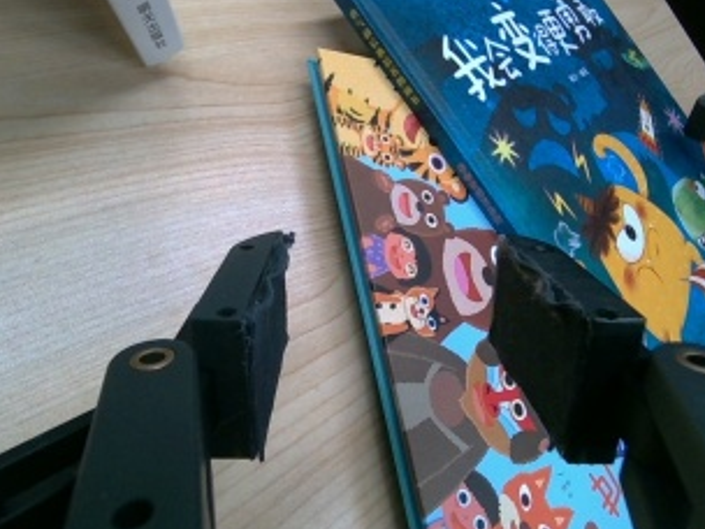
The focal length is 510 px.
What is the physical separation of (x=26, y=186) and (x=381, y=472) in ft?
0.461

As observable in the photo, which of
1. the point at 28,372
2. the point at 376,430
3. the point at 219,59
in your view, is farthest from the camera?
the point at 219,59

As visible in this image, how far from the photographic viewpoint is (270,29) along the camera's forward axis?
0.694ft

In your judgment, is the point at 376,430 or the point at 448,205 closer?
the point at 376,430

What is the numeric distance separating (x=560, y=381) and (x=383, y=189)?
118mm

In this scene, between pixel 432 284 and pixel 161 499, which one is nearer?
pixel 161 499

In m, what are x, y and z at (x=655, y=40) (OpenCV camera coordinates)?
(0.258, -0.191, 0.434)

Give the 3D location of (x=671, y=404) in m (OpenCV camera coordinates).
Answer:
(0.040, 0.018, 0.063)

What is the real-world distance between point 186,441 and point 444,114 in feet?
0.591

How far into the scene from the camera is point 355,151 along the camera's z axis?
186 millimetres

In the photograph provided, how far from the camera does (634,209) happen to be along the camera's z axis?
0.256 metres

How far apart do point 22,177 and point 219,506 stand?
4.31 inches

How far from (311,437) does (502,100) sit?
168 mm

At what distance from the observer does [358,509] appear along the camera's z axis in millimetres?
159

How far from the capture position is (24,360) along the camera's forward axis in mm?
127

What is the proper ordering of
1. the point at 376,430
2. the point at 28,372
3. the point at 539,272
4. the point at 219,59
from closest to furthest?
the point at 539,272 → the point at 28,372 → the point at 376,430 → the point at 219,59

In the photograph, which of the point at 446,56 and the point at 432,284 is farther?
the point at 446,56

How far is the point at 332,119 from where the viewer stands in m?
0.188

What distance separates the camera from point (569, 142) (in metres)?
0.248

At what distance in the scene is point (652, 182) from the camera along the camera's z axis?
0.277m

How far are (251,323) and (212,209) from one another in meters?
0.101

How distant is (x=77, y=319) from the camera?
0.450 feet

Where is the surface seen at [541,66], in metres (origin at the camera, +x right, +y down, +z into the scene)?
(0.097, -0.102, 0.261)
